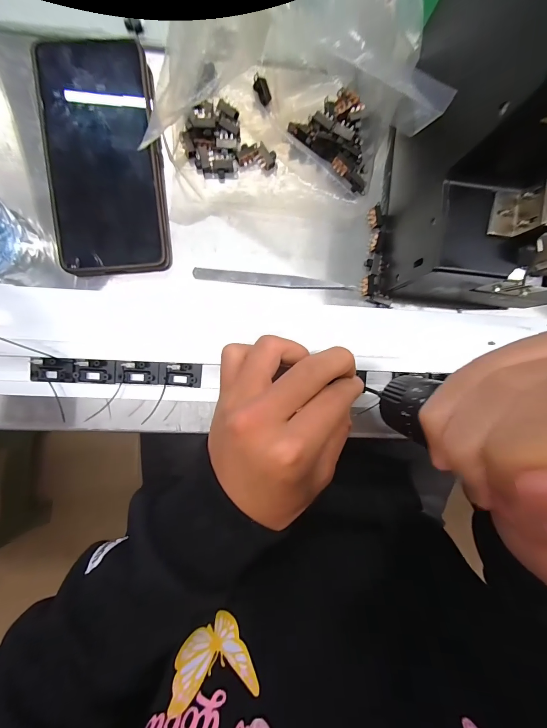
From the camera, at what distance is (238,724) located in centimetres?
15.2

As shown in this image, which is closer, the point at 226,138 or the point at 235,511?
the point at 235,511

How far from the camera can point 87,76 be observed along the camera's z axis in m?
0.226

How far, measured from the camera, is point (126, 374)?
0.220m

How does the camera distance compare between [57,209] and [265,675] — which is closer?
[265,675]

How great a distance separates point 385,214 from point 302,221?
0.068 metres

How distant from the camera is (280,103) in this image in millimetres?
244

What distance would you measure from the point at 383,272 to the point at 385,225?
0.123ft

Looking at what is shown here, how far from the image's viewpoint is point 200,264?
0.250 m

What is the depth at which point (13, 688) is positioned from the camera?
0.583ft

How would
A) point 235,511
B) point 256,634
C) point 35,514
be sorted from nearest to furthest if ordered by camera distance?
point 235,511
point 256,634
point 35,514

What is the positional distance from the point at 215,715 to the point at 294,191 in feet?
1.084

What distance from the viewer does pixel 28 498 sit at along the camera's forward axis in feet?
2.928

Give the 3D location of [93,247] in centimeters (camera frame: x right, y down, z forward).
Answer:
(-13.4, -8.7, 23.0)

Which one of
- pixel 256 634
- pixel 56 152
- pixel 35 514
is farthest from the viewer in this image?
pixel 35 514

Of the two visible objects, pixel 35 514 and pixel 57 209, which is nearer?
pixel 57 209

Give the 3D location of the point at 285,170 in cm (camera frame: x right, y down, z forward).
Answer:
(0.9, -15.8, 25.0)

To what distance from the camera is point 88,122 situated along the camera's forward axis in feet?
0.746

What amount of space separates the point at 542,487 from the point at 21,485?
1.145m

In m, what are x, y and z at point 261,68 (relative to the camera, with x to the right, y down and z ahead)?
(-0.009, -0.228, 0.237)

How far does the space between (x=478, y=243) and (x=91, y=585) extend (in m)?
0.317

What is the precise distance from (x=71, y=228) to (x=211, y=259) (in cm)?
10.2

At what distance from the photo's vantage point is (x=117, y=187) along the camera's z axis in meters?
0.231
